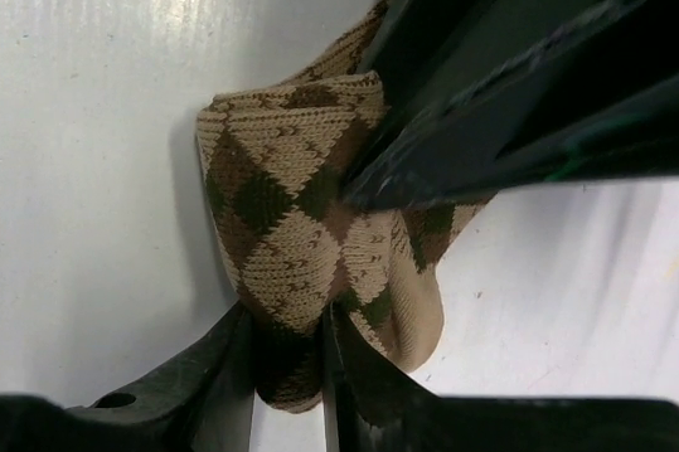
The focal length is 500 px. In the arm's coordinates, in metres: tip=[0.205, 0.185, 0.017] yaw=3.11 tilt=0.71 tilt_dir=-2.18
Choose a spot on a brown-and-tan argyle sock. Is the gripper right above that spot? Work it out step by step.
Brown-and-tan argyle sock: pixel (300, 252)
Spot straight below the gripper: (288, 308)
Error right in the image ≈ -0.007 m (measured parallel to the ground, though from here the point appears right of the landing spot)
Error up in the image ≈ 0.025 m
Image right, in the arm's axes = (cos(yaw), sin(yaw)) = (cos(3.11), sin(3.11)) = (-1.000, 0.032)
Image up, in the arm's axes = (-sin(yaw), cos(yaw)) = (-0.032, -1.000)
Move = error right * image right + error up * image up = -0.007 * (-1.000, 0.032) + 0.025 * (-0.032, -1.000) = (0.006, -0.025) m
New position = tip + move = (0.205, 0.185) + (0.006, -0.025) = (0.211, 0.160) m
Length of the move = sqrt(0.006^2 + (-0.025)^2) = 0.026 m
Lined up (within 0.02 m)? 0.026 >= 0.02, so no
